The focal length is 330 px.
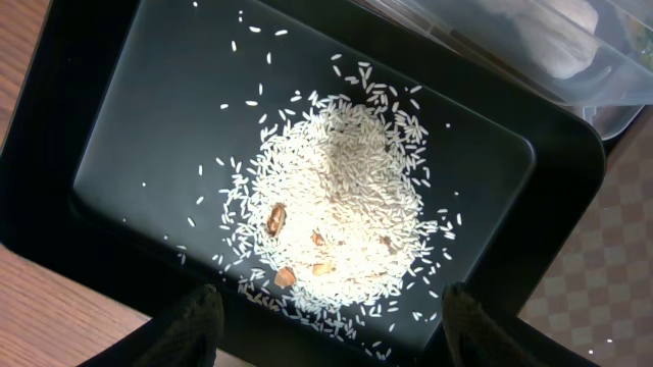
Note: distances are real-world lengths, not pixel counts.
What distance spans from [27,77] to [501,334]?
216 millimetres

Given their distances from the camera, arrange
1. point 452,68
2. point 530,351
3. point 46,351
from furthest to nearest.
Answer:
1. point 46,351
2. point 452,68
3. point 530,351

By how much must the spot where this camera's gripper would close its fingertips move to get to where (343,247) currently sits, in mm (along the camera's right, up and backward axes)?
(10, -4, -105)

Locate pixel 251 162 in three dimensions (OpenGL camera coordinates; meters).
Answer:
(-0.047, 0.013, -0.200)

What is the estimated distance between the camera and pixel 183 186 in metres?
0.205

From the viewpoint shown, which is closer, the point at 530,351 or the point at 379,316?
the point at 530,351

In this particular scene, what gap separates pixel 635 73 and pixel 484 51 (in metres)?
0.084

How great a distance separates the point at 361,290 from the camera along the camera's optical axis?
209 mm

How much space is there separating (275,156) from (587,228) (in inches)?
7.67

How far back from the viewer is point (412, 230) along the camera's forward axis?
7.97 inches

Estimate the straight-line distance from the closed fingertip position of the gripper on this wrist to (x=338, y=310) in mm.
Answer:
128

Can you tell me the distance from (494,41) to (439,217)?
104 millimetres

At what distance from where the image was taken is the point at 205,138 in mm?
199

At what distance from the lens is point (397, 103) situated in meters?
0.193

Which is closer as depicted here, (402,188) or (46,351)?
(402,188)

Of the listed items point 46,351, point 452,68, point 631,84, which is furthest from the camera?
point 46,351

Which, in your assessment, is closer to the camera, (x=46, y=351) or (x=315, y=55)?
(x=315, y=55)

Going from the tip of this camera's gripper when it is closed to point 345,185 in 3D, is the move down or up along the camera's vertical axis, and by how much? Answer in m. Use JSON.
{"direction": "up", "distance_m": 0.033}

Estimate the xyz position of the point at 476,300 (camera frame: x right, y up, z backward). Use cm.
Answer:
(3.5, -2.7, -7.7)

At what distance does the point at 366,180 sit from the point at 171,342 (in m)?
0.143

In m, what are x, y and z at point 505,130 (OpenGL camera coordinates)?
(0.104, 0.032, -0.194)

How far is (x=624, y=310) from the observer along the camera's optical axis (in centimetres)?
20.7

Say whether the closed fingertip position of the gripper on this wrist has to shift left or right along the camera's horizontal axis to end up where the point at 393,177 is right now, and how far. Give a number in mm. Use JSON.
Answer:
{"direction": "right", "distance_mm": 39}

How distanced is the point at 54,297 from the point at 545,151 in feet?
1.077

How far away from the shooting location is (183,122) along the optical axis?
0.199 meters

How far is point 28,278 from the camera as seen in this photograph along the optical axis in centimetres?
22.2

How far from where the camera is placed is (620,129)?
7.21 inches
